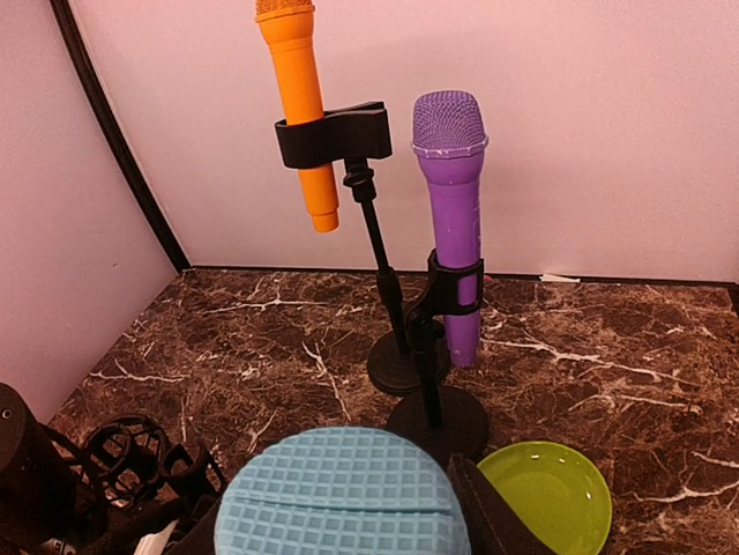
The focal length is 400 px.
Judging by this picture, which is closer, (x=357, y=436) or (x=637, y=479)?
(x=357, y=436)

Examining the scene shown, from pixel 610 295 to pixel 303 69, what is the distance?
49.0 centimetres

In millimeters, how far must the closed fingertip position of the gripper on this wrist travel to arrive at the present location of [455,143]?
191

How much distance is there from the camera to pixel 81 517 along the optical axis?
5.43 inches

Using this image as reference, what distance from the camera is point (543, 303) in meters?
0.516

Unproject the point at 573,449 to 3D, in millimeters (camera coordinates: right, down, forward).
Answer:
(212, 168, 326)

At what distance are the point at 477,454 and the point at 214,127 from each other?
65.4cm

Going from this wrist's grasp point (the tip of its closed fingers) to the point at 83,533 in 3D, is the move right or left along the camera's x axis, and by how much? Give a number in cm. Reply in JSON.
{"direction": "left", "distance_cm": 13.7}

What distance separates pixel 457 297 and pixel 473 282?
17mm

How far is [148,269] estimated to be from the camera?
87.7 cm

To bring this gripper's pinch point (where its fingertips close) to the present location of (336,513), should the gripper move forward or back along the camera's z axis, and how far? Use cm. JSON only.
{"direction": "back", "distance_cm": 3.1}

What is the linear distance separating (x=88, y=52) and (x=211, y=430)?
0.817m

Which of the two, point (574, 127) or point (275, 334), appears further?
point (275, 334)

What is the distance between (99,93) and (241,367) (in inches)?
26.79

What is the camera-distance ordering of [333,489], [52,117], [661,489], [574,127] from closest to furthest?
[333,489]
[661,489]
[574,127]
[52,117]

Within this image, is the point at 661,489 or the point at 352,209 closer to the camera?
the point at 661,489

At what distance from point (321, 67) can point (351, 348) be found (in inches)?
15.86

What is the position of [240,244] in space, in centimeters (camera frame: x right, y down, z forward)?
(-25.2, -7.2, 82.2)

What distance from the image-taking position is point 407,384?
461 millimetres

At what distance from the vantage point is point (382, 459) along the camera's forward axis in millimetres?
74

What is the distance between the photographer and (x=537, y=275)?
57.8 cm

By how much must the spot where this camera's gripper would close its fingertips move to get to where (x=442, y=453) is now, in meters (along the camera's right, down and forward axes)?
(0.086, 0.127, 0.278)

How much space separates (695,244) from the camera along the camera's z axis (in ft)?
1.435

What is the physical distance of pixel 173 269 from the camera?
0.948 meters

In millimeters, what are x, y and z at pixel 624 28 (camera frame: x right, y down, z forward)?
(308, -290, 323)

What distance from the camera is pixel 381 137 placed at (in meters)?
0.311

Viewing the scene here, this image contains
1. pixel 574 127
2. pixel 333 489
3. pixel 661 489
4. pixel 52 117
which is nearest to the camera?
pixel 333 489
